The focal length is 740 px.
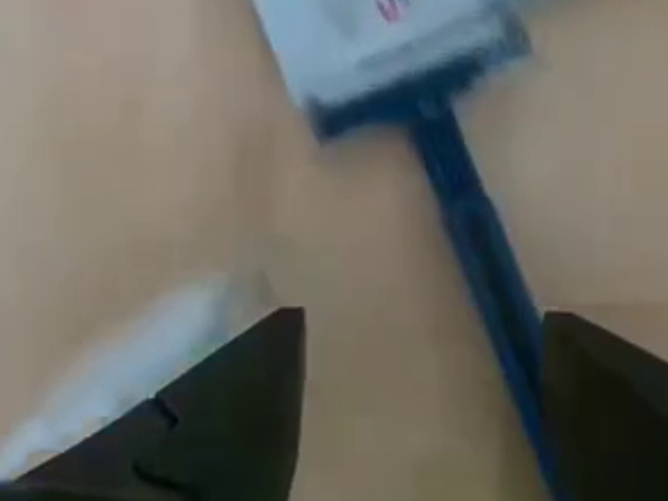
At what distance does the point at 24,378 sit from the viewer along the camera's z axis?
0.452ft

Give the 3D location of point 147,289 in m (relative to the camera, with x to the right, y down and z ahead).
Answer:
(-0.034, 0.007, 0.138)

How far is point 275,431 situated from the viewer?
8.7 centimetres

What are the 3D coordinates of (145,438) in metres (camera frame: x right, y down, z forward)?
(-0.017, 0.017, 0.069)

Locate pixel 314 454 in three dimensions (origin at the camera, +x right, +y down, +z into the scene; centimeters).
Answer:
(-0.3, 3.8, 14.2)

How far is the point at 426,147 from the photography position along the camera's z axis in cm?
13.7

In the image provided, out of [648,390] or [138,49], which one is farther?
[138,49]

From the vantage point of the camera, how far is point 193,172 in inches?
5.38

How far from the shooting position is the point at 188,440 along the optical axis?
0.07 meters

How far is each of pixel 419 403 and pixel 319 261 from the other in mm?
33

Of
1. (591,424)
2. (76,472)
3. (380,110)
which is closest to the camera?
(76,472)

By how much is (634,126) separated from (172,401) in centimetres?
10.6

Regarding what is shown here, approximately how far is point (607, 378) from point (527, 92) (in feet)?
0.24

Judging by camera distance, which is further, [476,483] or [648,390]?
[476,483]

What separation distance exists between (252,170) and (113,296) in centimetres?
3.4

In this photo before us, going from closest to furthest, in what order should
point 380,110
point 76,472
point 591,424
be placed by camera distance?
point 76,472 → point 591,424 → point 380,110

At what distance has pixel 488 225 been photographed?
13.8cm

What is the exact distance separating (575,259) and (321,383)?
2.13 inches

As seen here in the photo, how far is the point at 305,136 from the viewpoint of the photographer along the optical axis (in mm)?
137

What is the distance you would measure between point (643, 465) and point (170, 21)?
0.11m

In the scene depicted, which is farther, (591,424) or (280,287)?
(280,287)

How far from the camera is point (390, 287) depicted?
0.14 m

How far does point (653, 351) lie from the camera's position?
144 mm
